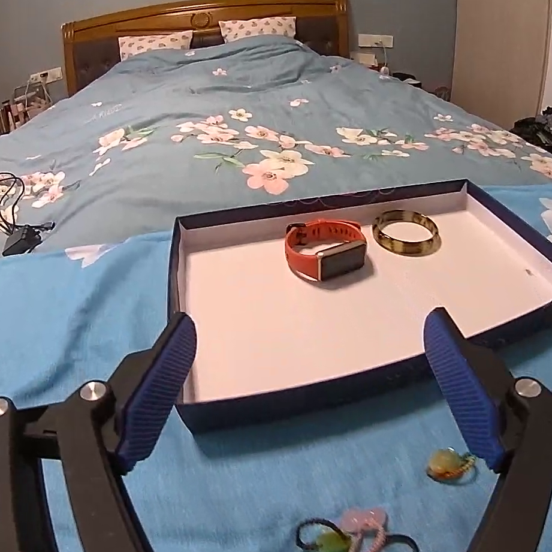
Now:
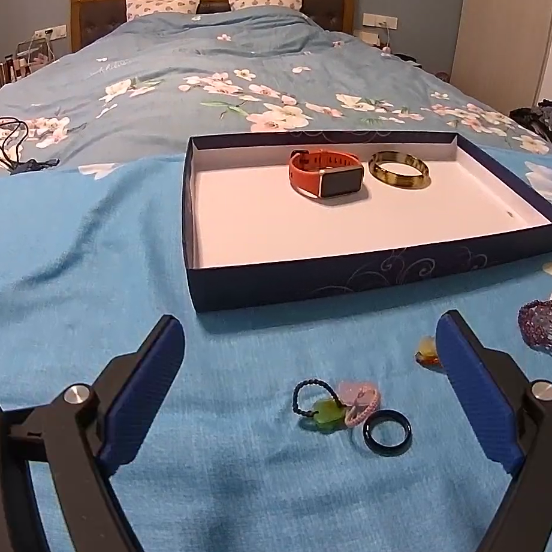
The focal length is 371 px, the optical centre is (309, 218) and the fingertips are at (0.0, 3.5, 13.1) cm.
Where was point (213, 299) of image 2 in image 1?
[209, 421]
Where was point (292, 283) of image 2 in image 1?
[290, 405]
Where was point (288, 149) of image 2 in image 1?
[283, 221]
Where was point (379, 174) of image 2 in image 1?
[383, 241]
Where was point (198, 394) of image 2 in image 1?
[201, 526]
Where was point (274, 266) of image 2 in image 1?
[267, 396]
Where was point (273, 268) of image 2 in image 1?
[266, 397]
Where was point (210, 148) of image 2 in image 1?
[199, 227]
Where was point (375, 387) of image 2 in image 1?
[382, 514]
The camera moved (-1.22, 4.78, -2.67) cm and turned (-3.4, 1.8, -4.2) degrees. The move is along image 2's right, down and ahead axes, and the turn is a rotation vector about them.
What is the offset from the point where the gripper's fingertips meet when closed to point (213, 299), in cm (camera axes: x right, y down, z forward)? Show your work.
Same point in image 1: (209, 421)
Lens distortion: too large to triangulate
Depth ≈ 19.4 cm
Right of the camera ≈ -5.3 cm
Down from the camera ≈ 4.4 cm
From the fingertips = (right, down, depth) - fingertips = (-5.3, 4.4, 19.4) - (0.0, 3.5, 13.1) = (-5.3, 0.9, 6.3) cm
Would the fingertips close on that exact spot? no
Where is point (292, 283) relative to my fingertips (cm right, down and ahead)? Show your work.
Same point in image 1: (290, 405)
Lens distortion: too large to triangulate
Depth ≈ 20.3 cm
Right of the camera = (x - centre x) · depth / focal length = (292 - 309) · 20.3 / 371 = -0.9 cm
Down from the camera = (y - centre y) · depth / focal length = (283 - 218) · 20.3 / 371 = 3.6 cm
From the fingertips = (right, down, depth) - fingertips = (-0.9, 3.6, 20.3) - (0.0, 3.5, 13.1) = (-0.9, 0.1, 7.2) cm
Would the fingertips close on that exact spot? no
